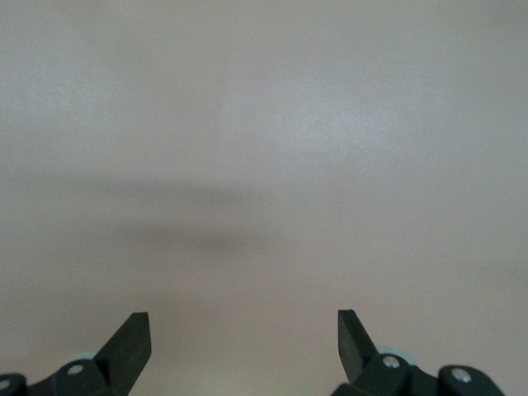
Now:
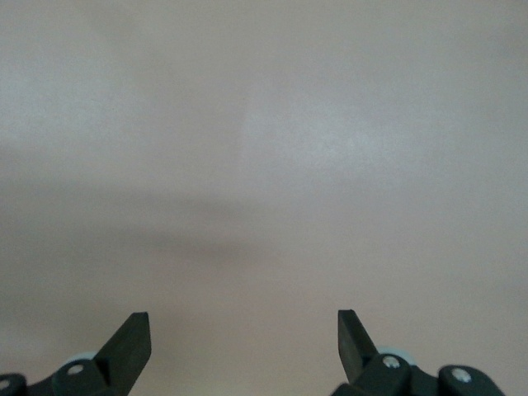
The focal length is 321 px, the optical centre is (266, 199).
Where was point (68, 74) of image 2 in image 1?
[32, 58]
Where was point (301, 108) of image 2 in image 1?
[283, 88]
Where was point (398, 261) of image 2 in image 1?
[387, 245]
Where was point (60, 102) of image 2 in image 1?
[26, 89]
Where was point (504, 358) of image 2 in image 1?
[496, 339]
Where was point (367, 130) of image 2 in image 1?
[353, 110]
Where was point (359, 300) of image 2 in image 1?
[348, 286]
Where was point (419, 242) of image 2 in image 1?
[409, 224]
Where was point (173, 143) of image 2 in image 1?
[149, 129]
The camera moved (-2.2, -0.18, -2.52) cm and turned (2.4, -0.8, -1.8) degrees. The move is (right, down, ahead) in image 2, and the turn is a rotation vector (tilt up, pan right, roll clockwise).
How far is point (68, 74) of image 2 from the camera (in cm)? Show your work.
Same point in image 1: (32, 58)
Lens distortion: small
Corrected for the turn = (32, 58) rotated by (-2.4, 0.8, 1.8) degrees = (47, 68)
Parallax in x = 47 − 68 = -21 px
Pixels from centre = 47 − 266 = -219 px
Depth = (focal length × move right − pixels from centre × move ahead) / parallax = (321 × (-2.2) − (-219) × (-2.52)) / (-21) = (-706.2 − 551.88) / (-21) = -1258.08 / (-21) = 59.9 cm
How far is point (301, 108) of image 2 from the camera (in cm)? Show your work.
Same point in image 1: (283, 88)
Lens distortion: small
Corrected for the turn = (283, 88) rotated by (-2.4, 0.8, 1.8) degrees = (290, 103)
Parallax in x = 290 − 301 = -11 px
Pixels from centre = 290 − 266 = 24 px
Depth = (focal length × move right − pixels from centre × move ahead) / parallax = (321 × (-2.2) − 24 × (-2.52)) / (-11) = (-706.2 − (-60.48)) / (-11) = -645.72 / (-11) = 58.7 cm
